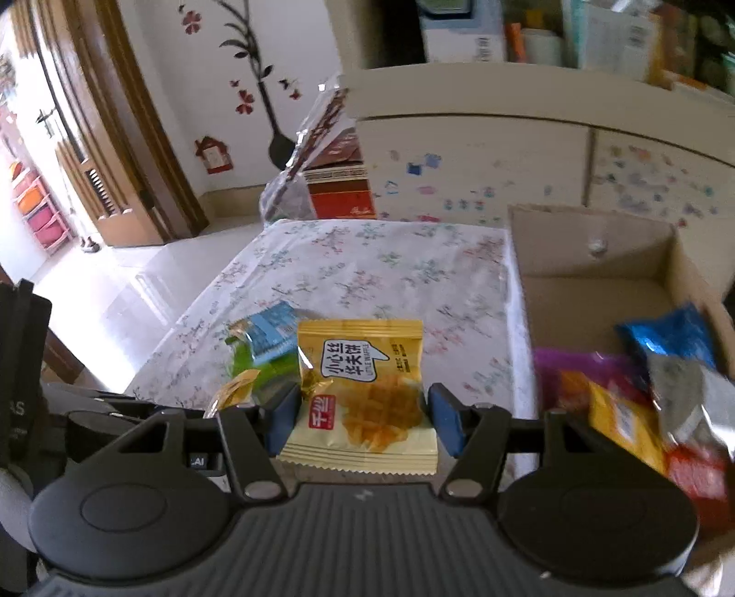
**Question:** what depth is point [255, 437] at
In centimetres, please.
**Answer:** ~7.5 cm

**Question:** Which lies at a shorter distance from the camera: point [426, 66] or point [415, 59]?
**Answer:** point [426, 66]

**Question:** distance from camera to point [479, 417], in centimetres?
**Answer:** ~8.9 cm

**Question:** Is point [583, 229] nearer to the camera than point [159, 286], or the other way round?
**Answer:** point [583, 229]

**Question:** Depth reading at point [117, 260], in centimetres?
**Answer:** ~135.9 cm

